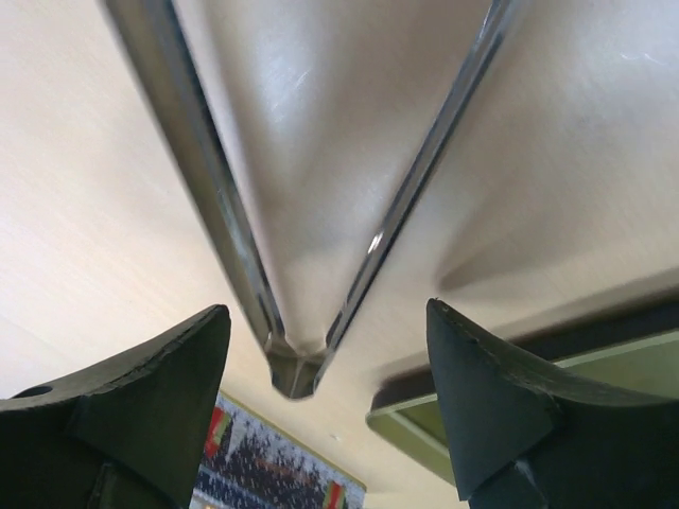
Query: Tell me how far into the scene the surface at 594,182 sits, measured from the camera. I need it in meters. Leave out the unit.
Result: 0.112
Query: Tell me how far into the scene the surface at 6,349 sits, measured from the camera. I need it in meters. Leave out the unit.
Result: 0.336
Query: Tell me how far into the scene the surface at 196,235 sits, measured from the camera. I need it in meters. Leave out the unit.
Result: 0.172
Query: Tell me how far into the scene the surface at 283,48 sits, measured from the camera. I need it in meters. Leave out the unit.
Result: 0.109
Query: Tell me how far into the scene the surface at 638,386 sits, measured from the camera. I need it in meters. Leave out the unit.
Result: 0.160
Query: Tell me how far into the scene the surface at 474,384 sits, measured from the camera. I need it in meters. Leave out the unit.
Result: 0.096
